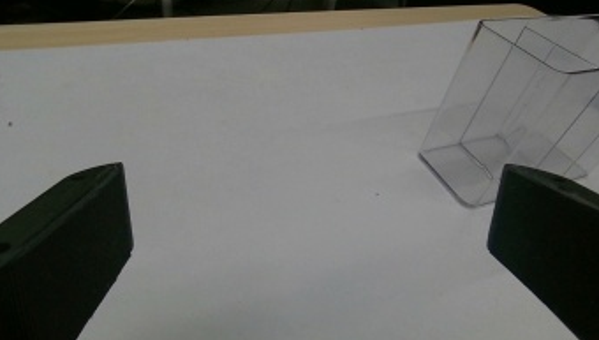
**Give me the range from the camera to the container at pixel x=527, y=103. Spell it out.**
eight inches

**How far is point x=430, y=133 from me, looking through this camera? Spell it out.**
eleven inches

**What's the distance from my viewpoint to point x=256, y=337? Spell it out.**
seven inches

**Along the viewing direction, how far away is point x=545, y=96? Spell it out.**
eight inches

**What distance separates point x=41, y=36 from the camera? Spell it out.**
fifteen inches

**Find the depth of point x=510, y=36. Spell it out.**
nine inches

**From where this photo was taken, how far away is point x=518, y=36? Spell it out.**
ten inches

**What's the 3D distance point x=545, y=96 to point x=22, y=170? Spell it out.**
twelve inches

